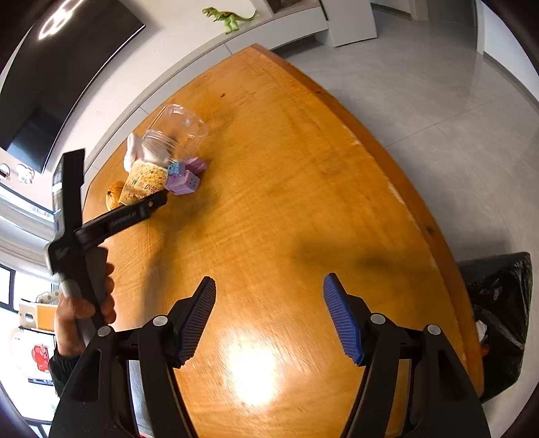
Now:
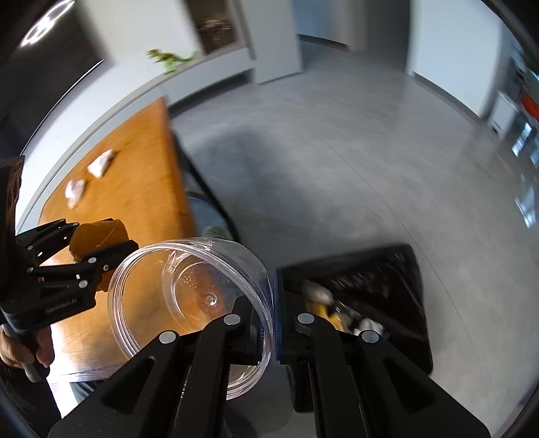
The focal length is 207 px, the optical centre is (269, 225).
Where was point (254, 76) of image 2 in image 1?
[329, 38]
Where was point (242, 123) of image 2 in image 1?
[329, 86]
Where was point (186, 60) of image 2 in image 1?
[248, 19]
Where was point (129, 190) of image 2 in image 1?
[273, 167]
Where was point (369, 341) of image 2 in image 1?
on the gripper
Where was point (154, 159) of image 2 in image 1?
[310, 118]
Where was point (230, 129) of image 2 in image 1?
hidden
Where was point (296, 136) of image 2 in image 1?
[397, 107]
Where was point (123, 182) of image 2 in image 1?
[247, 151]
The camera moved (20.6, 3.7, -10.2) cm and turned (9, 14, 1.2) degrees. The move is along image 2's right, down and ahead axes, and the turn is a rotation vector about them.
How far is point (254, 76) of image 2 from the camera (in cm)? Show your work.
Same point in image 1: (329, 38)
Lens distortion: too large to triangulate
Depth ≈ 117.5 cm
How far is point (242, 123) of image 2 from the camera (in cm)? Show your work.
Same point in image 1: (329, 86)
Lens distortion: too large to triangulate
Depth ≈ 101.9 cm
